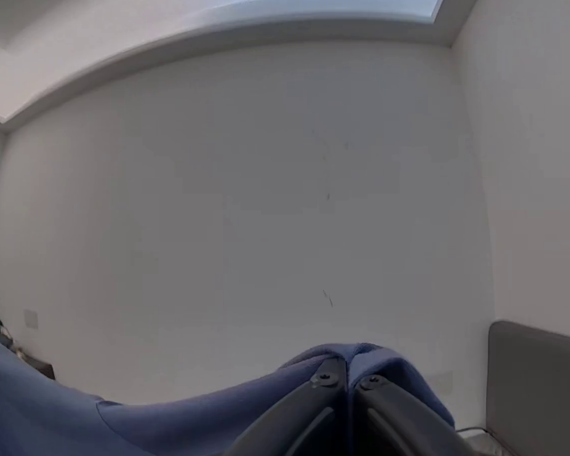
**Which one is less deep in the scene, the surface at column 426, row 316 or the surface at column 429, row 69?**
The surface at column 426, row 316.

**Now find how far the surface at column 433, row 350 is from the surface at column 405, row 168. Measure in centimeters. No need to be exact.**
73 cm.

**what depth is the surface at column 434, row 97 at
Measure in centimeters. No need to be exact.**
107 cm.

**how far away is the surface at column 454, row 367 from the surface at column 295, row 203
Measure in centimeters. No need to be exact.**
91 cm.

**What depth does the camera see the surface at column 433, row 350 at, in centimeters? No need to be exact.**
92 cm.

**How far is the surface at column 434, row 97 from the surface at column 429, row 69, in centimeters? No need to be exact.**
16 cm.

